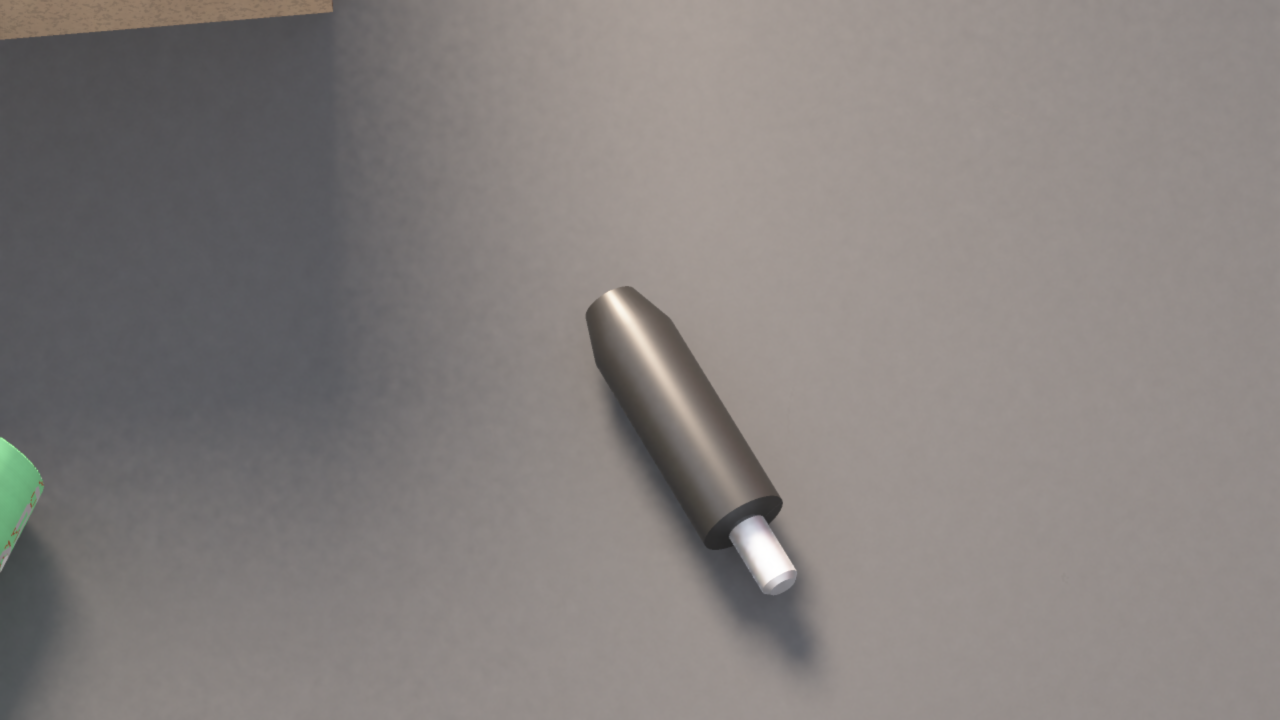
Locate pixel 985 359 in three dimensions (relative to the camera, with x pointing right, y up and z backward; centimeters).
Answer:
(4.9, 0.0, -64.0)

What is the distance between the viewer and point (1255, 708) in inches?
24.21

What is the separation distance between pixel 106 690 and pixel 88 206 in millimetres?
76

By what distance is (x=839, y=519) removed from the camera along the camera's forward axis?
630mm

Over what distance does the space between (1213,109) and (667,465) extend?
0.100 meters

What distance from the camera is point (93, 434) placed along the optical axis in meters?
0.640

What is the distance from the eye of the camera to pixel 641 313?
0.632m

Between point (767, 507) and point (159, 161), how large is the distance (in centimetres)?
10.7

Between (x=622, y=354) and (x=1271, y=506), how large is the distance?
0.304 ft

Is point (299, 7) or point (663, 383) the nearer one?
point (663, 383)

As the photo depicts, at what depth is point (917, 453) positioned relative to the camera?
63.4cm

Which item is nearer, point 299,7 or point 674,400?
point 674,400

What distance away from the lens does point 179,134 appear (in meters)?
0.660

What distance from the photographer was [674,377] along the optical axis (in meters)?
0.626

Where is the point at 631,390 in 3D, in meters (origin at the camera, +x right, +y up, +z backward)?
(-0.001, -0.004, -0.628)

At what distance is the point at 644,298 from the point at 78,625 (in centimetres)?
9.1

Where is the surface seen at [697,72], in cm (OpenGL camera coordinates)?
(0.8, 4.2, -66.2)

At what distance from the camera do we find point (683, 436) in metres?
0.623

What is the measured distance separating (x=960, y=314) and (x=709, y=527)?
0.052 meters

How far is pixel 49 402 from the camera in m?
0.642
